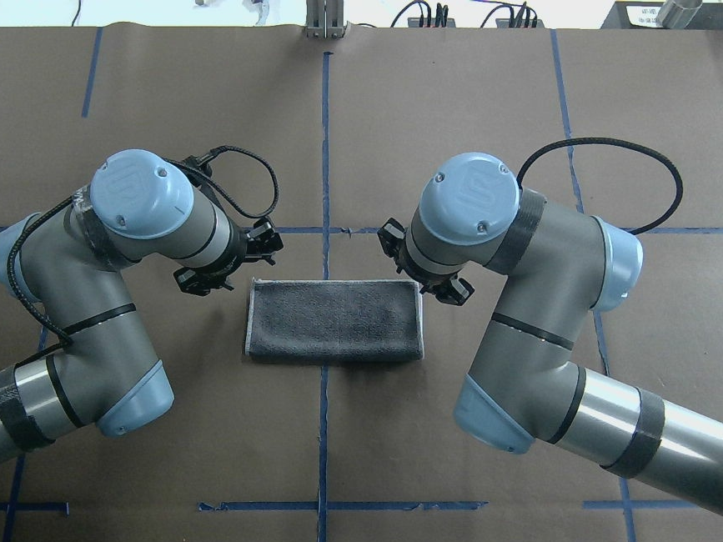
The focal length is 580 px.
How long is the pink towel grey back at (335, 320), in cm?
25.0
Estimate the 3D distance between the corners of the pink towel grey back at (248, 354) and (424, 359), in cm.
24.8
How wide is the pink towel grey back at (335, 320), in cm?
11.9
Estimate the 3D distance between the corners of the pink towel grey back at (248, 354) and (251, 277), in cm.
11.8
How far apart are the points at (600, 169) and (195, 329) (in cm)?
68.3
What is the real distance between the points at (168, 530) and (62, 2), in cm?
107.4
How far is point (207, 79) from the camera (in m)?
0.99
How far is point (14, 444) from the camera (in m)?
0.51
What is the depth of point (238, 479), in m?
0.77
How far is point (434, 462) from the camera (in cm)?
78.1
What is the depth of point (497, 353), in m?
0.51
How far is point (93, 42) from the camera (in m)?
1.02
